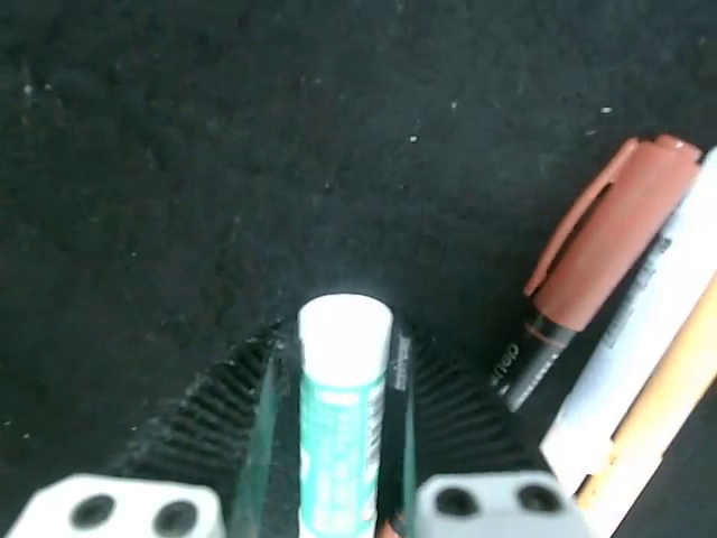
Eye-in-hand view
Input: Measure the table at pixel [169, 136] to the brown marker at pixel [598, 252], straight line. No need to be exact. Tell me briefly.
Output: 9 cm
Input: How far does the camera sit from the table at pixel [169, 136]? No need to be exact. Tell me briefly.
Output: 10 cm, roughly.
Input: depth from camera for the orange pen at pixel [661, 415]
No need to be exact. Tell me briefly.
Output: Maybe 12 cm.
Input: Tell me if the brown marker at pixel [598, 252] is beyond 7.3 cm from the camera.
Output: yes
Input: How far away does the white pen at pixel [643, 325] sit from the point where this was shot? No need to be exact. Tell me briefly.
Output: Estimated at 11 cm.
Input: At what distance from the camera does the spot at pixel [542, 29] appear? No need to be exact. Answer in a sentence.
Output: The camera is 9 cm from the spot at pixel [542, 29].
Input: how far behind the spot at pixel [531, 138], depth-wise, is the spot at pixel [668, 447]? No need to be exact. Tell me briefly.
Output: Around 3 cm, I think.
